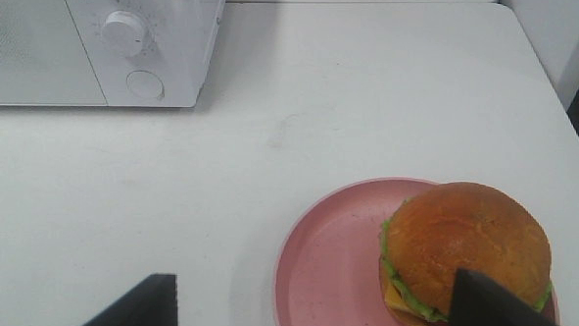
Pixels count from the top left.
side shift to align with the burger (mm; use signs: + is right) = 96
end effector approach offset of the burger (mm) = 160
the plate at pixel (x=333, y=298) approach depth from fingertips (mm) = 220
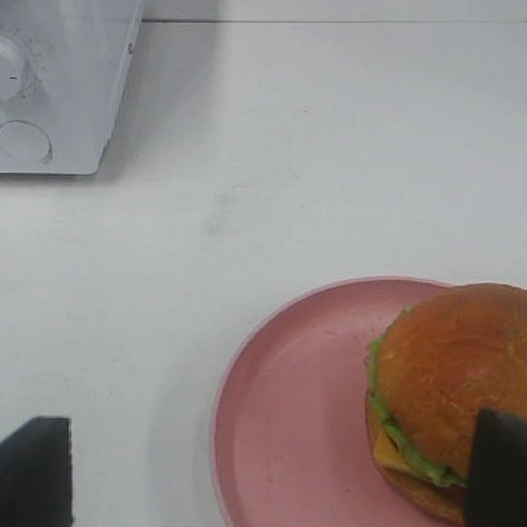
side shift to align with the pink plate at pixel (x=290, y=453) (mm; use signs: + is right) = 15
end effector approach offset of the pink plate (mm) = 220
the burger approach depth from fingertips (mm) = 164
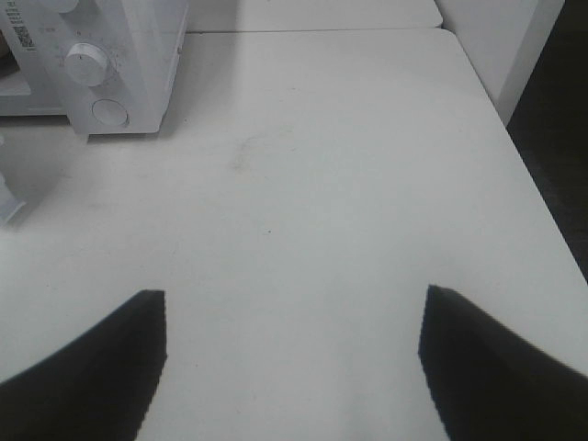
side shift to align with the knob (mm; positive means right) = -182
end effector approach offset of the button (mm) = 393
the knob approach depth from fingertips (mm) = 347
